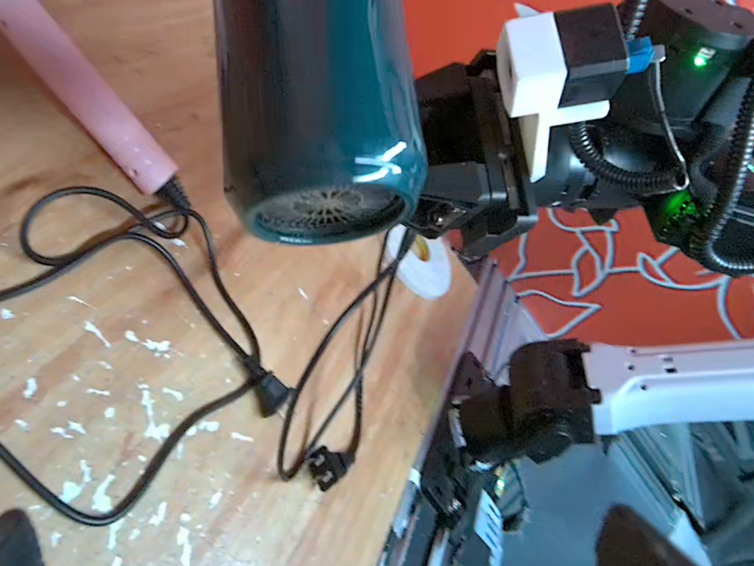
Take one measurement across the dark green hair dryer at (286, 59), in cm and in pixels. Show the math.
Real size ≈ 6.8 cm
Edge pixels: (219, 64), (408, 52)
Size in pixels = sqrt((408 - 219)^2 + (64 - 52)^2) = 189 px
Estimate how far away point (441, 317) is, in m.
0.68
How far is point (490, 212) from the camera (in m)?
0.32
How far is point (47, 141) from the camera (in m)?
0.41
